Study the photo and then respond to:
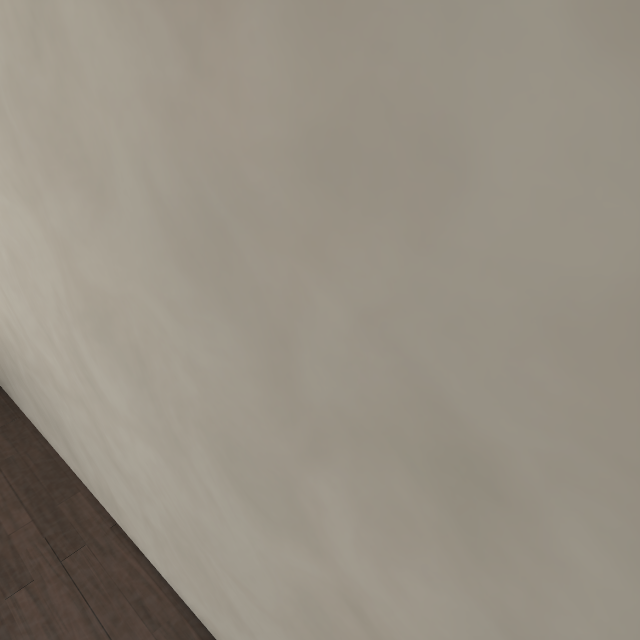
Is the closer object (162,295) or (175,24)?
(175,24)

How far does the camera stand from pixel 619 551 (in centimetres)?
50.7

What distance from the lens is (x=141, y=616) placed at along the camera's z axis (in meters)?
2.34

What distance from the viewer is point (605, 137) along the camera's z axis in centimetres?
36.5

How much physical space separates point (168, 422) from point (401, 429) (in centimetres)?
87.0

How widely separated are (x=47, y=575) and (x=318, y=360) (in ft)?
8.35

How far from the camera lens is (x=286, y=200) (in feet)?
2.12

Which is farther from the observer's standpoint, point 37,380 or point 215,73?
point 37,380

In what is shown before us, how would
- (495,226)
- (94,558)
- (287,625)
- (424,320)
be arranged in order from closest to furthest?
(495,226)
(424,320)
(287,625)
(94,558)

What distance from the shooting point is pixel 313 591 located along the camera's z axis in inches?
45.14

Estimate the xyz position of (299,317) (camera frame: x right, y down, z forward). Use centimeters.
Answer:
(-2.7, -0.3, 73.3)

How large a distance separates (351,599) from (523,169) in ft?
2.88

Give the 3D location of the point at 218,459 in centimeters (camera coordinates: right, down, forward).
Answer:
(-22.7, 31.2, 122.7)

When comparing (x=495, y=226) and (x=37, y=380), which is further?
(x=37, y=380)

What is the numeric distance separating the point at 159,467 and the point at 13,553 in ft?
5.54

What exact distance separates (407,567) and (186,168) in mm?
665

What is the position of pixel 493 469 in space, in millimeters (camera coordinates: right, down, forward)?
(185, 159, 584)

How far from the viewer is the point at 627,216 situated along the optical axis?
0.38m

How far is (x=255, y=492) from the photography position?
1145 mm

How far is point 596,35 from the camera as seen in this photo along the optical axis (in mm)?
344

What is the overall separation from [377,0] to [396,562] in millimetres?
738

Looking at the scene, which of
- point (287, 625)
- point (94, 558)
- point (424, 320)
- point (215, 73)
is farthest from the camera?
point (94, 558)

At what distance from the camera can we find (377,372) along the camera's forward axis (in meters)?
0.66
